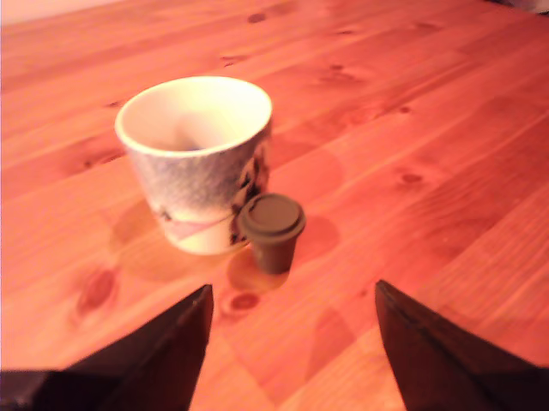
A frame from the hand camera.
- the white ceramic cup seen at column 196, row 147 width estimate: 7 cm
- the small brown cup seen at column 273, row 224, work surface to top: 4 cm
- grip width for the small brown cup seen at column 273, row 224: 3 cm
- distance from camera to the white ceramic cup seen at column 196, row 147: 27 cm
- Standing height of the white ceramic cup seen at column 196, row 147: 8 cm
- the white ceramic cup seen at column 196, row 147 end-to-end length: 11 cm
